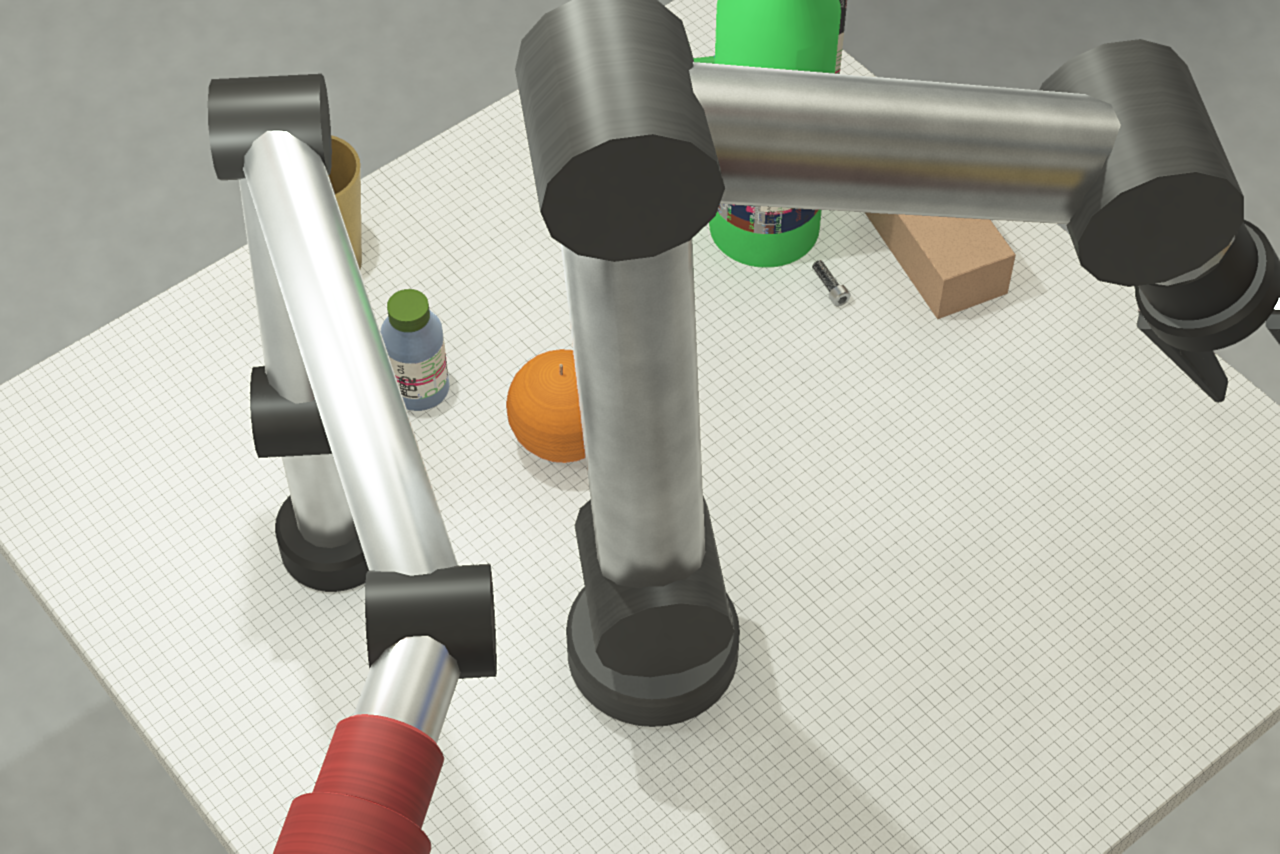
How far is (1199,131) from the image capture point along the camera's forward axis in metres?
1.135

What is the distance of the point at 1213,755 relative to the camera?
4.773ft

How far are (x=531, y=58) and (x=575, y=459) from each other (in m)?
0.536

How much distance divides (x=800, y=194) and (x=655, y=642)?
1.315 feet

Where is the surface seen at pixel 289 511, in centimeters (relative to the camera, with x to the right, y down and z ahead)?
(-24.6, 5.9, 153.0)

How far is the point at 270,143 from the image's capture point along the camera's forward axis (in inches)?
50.38

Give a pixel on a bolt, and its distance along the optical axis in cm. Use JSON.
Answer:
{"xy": [831, 284], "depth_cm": 168.0}

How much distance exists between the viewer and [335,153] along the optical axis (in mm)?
1647

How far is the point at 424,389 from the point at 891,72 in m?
1.268

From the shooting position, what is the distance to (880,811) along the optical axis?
1.432 meters

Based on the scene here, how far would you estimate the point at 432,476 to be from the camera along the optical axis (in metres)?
1.589

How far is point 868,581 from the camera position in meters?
1.536

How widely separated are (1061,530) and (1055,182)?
0.488 metres

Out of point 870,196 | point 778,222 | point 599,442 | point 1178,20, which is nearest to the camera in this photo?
point 870,196

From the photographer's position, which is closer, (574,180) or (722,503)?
(574,180)

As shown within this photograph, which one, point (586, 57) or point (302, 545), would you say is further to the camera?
point (302, 545)

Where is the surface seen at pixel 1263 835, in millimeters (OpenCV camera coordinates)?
(601, 394, 2102)

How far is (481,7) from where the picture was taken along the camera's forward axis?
109.34 inches
